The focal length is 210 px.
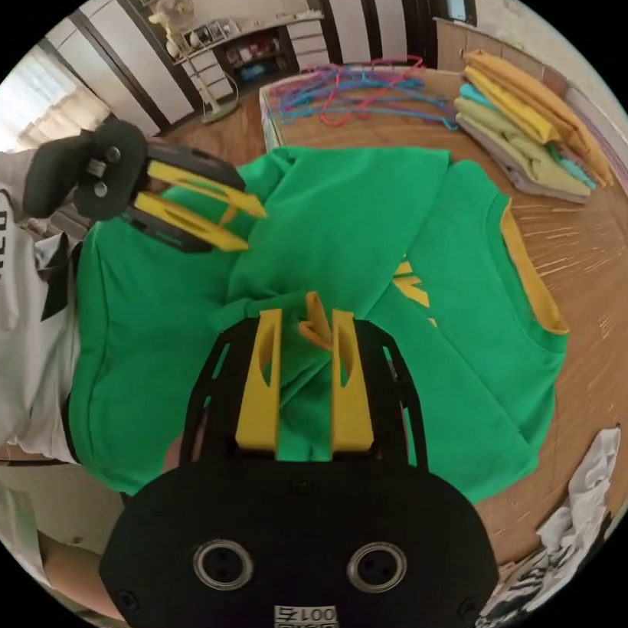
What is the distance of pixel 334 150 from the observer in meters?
0.255

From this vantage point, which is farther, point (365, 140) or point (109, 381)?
point (365, 140)

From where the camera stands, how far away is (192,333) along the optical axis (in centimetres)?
21.8

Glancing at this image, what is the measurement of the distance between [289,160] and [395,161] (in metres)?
0.150

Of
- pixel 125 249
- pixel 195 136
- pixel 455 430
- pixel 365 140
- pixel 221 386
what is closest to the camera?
pixel 221 386

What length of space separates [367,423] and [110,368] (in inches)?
11.80

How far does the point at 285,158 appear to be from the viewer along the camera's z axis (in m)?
0.263

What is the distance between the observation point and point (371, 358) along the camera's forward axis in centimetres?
8.8

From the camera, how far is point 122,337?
205 millimetres

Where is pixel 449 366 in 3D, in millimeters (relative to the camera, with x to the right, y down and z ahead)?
(131, 50, 181)

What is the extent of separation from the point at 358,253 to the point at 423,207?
0.117m

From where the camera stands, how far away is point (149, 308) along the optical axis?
21.6 centimetres

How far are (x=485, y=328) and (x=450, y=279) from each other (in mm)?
65

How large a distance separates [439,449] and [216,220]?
1.134 ft

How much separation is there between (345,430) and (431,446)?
15.7cm

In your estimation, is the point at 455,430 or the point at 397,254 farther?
the point at 397,254

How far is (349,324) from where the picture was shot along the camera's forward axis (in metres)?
0.106

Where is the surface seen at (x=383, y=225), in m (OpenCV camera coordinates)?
(0.078, -0.098, 0.223)

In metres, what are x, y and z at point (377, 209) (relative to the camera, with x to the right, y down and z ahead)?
(0.075, -0.120, 0.226)

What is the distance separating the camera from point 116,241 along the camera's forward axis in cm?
20.9

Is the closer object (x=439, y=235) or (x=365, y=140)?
(x=439, y=235)

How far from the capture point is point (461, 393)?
0.171m

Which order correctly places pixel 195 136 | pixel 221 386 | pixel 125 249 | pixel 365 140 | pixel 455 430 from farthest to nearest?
pixel 195 136
pixel 365 140
pixel 125 249
pixel 455 430
pixel 221 386
